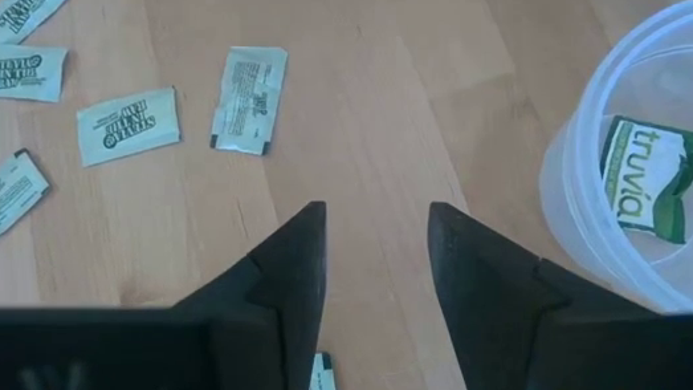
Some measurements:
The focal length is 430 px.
Query: If you edit the photo so the white sachet at (19, 69) and the Truvia sachet at (652, 158) trade places, would the white sachet at (19, 69) then be on the right or left of the Truvia sachet at (652, 158)?
Result: right
Query: Rotate this image 180 degrees: would the white sachet at (19, 69) then appear higher than the Truvia sachet at (652, 158)?
Result: no
Query: Which way do you tap the Truvia sachet at (652, 158), right or left in this view, to open the gap between it and the white sachet at (19, 69)?
Result: right
